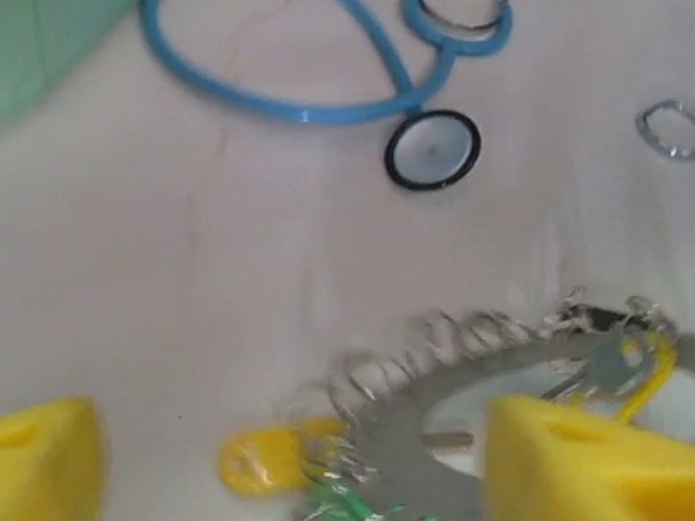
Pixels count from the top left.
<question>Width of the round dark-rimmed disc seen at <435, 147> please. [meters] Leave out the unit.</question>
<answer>0.045</answer>
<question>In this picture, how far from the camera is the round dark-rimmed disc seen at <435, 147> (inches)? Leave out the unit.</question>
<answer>14.0</answer>
